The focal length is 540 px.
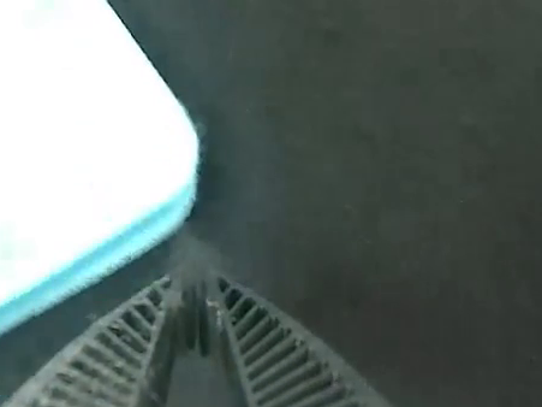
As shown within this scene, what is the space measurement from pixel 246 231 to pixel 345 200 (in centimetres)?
3.5

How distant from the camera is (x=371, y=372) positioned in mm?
164

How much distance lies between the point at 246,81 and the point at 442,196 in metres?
0.080

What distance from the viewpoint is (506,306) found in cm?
17.1

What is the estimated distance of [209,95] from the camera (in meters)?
0.198

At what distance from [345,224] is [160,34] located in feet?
0.332

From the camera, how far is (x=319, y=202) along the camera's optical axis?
183mm

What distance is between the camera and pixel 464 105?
19.5 centimetres

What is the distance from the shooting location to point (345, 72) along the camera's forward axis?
0.658 ft

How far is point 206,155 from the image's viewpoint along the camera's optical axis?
190 millimetres

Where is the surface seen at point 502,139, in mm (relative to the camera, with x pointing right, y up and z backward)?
(80, 22, -191)

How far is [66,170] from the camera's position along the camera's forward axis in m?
0.185

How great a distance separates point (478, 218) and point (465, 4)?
0.086 metres

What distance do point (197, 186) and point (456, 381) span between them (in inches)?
4.05

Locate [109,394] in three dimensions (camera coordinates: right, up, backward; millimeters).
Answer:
(-28, -33, -93)

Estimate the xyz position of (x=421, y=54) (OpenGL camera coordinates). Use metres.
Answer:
(0.055, 0.054, -0.203)

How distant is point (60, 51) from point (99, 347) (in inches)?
5.38

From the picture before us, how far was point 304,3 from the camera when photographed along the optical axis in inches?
8.33
